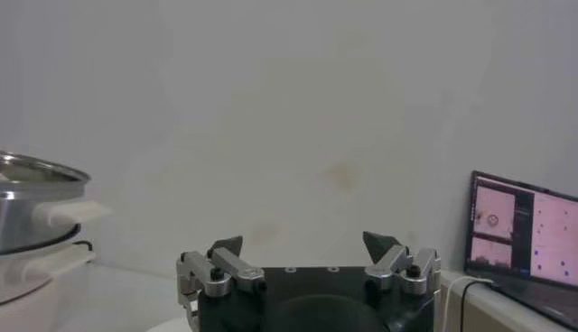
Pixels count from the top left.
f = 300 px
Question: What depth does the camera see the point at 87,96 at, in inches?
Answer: 26.3 in

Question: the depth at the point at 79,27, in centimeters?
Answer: 67.0 cm

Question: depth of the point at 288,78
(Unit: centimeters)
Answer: 70.3 cm

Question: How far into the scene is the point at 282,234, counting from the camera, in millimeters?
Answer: 701 mm

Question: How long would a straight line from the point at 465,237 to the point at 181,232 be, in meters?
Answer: 0.692 m

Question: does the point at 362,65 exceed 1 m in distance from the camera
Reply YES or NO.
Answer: NO

